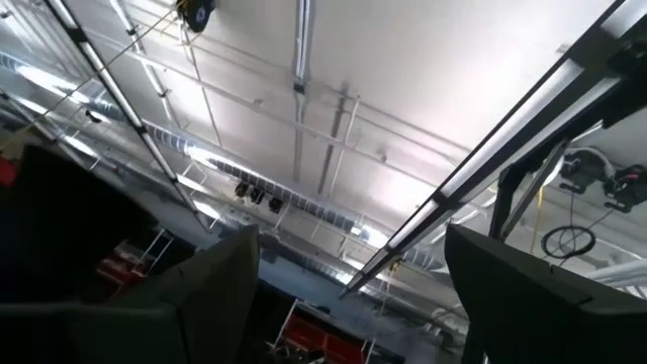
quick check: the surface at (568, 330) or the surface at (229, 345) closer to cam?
surface at (568, 330)
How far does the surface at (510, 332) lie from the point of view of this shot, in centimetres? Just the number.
8
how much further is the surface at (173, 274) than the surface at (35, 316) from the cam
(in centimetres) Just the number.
4
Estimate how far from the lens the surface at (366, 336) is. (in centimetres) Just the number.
475
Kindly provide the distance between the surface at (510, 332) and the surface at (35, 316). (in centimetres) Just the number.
9
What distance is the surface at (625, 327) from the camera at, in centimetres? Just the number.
5
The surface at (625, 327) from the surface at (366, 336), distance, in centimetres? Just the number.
520
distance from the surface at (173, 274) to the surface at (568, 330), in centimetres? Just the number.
8
